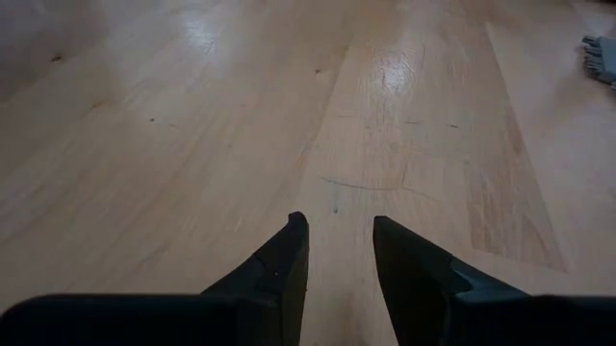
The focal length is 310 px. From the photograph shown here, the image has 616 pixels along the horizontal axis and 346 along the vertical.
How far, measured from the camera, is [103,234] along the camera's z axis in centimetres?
13.0

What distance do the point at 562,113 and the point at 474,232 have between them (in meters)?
0.154

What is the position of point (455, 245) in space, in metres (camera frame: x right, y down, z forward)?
(0.069, 0.033, 0.146)

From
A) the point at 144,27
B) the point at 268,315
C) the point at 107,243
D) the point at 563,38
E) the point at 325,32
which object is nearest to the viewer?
the point at 268,315

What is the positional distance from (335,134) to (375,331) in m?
0.110

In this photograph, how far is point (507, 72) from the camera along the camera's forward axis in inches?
10.40

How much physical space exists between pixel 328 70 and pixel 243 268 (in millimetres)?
196

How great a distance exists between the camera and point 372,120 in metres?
0.200

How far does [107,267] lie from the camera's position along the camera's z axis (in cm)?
12.1

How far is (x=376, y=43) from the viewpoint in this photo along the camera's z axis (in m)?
0.271

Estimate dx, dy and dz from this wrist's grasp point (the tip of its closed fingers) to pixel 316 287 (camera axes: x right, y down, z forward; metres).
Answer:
(-0.008, 0.026, 0.016)

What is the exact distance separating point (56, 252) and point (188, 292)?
0.056m

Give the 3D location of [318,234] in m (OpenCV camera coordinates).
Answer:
(0.004, 0.026, 0.142)

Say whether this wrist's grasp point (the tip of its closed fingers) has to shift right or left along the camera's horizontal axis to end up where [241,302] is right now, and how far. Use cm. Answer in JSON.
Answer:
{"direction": "left", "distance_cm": 1.8}

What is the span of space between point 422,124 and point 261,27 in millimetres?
163

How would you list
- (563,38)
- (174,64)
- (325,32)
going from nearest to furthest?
1. (174,64)
2. (325,32)
3. (563,38)

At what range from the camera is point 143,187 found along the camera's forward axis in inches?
5.81

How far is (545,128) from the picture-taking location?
0.216 m

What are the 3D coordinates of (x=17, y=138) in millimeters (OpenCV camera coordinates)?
(-150, -19, 158)

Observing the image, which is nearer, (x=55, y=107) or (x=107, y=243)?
(x=107, y=243)

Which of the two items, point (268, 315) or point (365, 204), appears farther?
point (365, 204)

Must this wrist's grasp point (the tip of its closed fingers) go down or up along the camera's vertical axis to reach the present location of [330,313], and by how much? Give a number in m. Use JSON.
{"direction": "down", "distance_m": 0.034}

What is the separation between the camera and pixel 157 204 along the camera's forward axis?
0.467ft

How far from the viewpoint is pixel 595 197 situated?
0.177 metres

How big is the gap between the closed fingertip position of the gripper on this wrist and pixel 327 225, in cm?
3.6

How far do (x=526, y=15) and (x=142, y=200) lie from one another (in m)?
0.442

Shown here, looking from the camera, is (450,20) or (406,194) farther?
(450,20)
